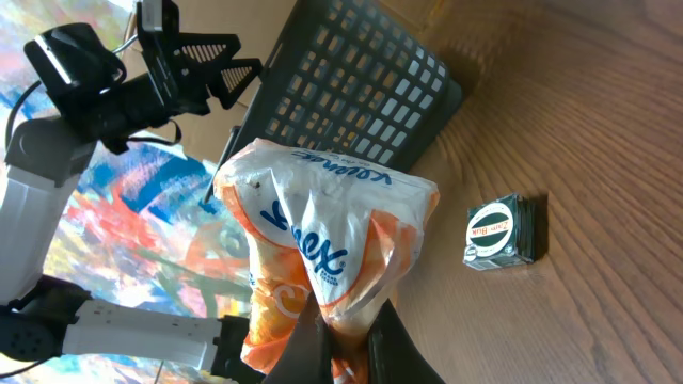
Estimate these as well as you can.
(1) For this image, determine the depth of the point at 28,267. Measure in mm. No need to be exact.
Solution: 428 millimeters
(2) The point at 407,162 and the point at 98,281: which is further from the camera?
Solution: the point at 98,281
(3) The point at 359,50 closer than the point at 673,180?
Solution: no
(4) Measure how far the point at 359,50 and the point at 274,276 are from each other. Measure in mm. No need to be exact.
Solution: 422 millimeters
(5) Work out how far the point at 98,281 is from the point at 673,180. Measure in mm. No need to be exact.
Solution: 1529 millimeters
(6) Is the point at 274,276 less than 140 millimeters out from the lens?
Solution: yes
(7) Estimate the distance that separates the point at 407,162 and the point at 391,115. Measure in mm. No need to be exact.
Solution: 93 millimeters
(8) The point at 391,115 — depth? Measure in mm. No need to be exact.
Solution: 521 millimeters
